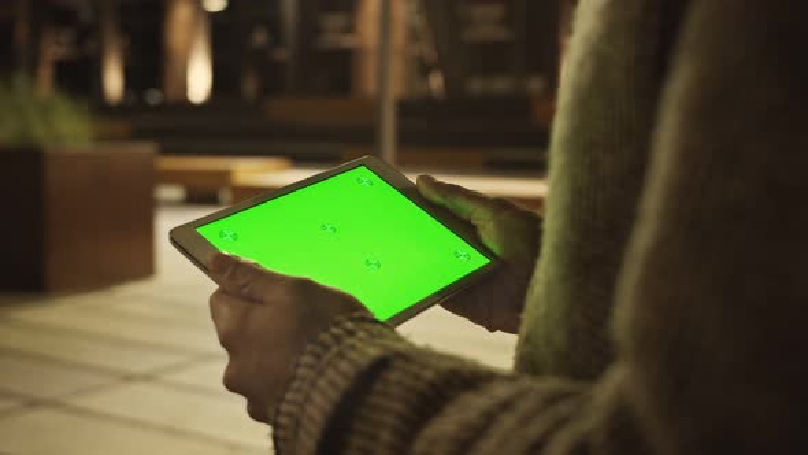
[INFO] the tablet bezel long side: 250 millimeters
[INFO] estimated depth of the tablet bezel: 1143 millimeters
